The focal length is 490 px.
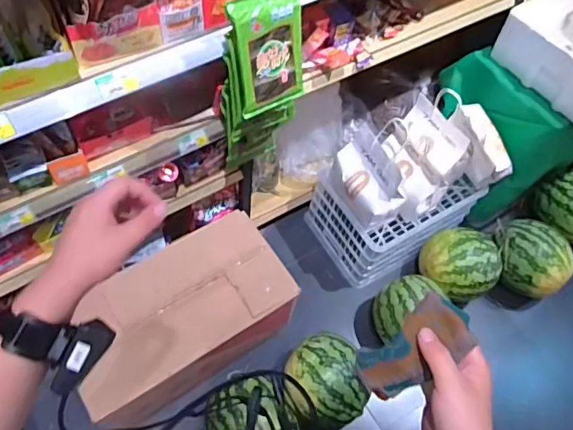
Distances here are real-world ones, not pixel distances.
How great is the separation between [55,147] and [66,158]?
41mm

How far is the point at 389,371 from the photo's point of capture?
20.23 inches

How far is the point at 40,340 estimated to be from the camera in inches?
17.56

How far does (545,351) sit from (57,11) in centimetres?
186.7

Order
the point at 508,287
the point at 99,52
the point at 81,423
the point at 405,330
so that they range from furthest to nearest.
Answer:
1. the point at 508,287
2. the point at 81,423
3. the point at 99,52
4. the point at 405,330

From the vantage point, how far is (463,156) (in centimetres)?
161.0

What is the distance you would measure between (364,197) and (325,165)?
1.036 feet

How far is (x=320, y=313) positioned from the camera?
6.124ft

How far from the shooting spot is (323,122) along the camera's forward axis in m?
1.735

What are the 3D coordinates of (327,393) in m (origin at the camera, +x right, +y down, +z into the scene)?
(0.115, 0.509, 1.431)

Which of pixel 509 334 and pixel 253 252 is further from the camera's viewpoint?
pixel 509 334

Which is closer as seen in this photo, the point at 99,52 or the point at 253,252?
the point at 99,52

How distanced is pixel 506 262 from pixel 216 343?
1.073 meters

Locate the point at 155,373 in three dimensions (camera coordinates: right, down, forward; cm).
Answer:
(-35.4, 42.6, 132.3)

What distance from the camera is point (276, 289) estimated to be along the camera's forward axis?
56.93 inches

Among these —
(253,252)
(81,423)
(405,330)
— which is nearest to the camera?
(405,330)

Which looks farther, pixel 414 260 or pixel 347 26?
pixel 414 260

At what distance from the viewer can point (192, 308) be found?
1.410 metres

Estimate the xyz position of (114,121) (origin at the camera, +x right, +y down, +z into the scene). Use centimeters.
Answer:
(-37.8, -20.6, 106.6)

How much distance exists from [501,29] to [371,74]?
0.437 m

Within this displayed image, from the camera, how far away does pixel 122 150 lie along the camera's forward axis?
1.077 m

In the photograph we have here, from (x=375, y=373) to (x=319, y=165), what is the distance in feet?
4.262

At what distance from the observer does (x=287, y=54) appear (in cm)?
92.3
